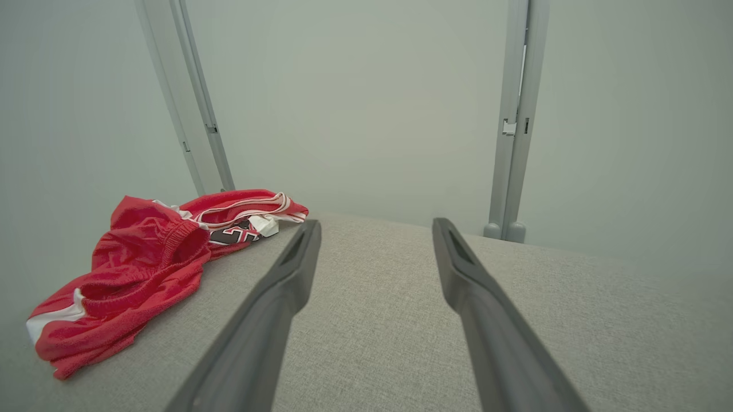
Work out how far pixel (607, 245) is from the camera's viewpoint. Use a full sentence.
From the look of it, pixel (607, 245) is 61.7 cm from the camera.
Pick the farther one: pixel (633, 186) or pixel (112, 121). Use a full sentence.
Between pixel (112, 121) and pixel (633, 186), the one that lies farther from the camera is pixel (112, 121).
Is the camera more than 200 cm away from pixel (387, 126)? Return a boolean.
false
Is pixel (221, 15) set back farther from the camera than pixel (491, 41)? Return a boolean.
true
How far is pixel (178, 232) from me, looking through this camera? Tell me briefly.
The distance between the lens and pixel (178, 232) is 34.0 cm.
